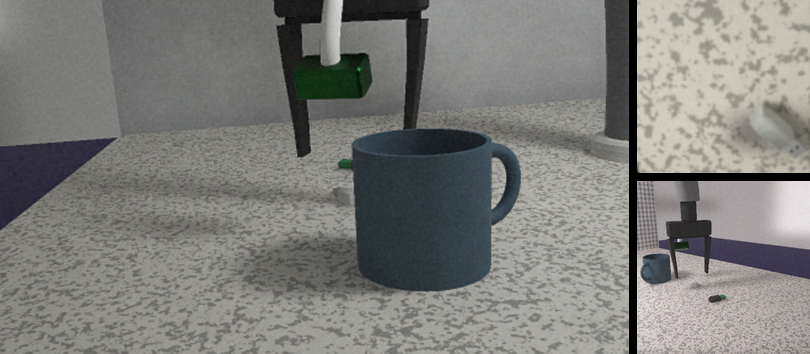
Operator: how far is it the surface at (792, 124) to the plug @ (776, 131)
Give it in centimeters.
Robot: 1.7
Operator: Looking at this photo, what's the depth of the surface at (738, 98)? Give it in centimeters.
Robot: 11.9
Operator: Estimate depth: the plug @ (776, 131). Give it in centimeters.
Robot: 11.2
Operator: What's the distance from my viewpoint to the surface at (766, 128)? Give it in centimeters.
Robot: 11.1
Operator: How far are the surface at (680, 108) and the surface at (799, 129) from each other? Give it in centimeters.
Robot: 6.1
